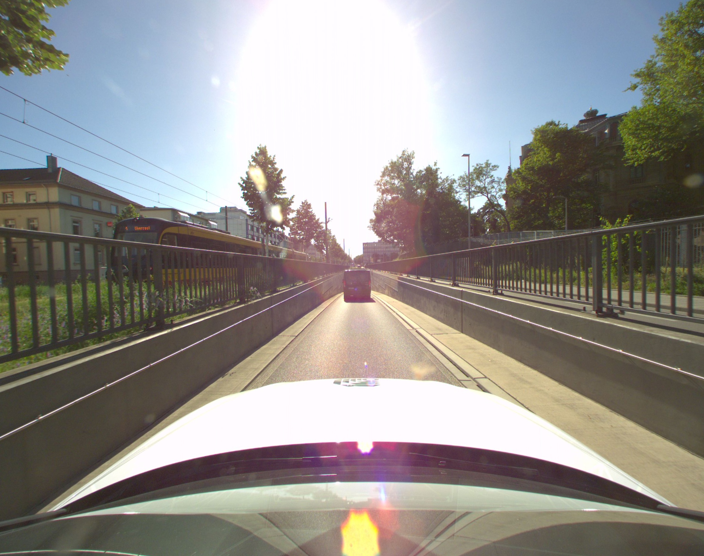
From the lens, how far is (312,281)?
561 inches

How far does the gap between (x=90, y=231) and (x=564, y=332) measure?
52903mm

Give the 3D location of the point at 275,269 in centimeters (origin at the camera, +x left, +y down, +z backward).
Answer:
(229, -26, -833)

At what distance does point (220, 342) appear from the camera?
4.43m

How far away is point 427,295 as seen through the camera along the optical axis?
34.8ft

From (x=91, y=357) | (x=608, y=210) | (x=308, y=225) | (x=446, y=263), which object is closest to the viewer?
(x=91, y=357)

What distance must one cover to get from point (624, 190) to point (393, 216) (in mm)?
32058

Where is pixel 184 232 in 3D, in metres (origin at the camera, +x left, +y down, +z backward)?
(7.87, -2.12, -13.02)

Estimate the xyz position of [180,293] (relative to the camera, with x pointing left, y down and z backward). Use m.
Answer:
(2.29, 0.20, -3.72)

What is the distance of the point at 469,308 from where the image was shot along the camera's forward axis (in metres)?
6.62

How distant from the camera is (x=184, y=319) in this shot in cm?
394

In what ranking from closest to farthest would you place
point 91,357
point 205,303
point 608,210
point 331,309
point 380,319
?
point 91,357 → point 205,303 → point 380,319 → point 331,309 → point 608,210

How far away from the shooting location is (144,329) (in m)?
3.42

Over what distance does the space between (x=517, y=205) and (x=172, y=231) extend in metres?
32.0

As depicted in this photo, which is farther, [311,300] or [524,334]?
[311,300]

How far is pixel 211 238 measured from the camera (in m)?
15.5

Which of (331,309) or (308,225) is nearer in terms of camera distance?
(331,309)

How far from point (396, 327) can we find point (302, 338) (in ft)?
9.77

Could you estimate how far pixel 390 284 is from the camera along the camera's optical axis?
2213 centimetres

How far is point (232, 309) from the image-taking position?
4914 millimetres

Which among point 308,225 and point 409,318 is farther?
point 308,225

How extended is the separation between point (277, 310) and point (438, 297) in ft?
16.7

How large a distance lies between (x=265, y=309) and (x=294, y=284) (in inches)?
165
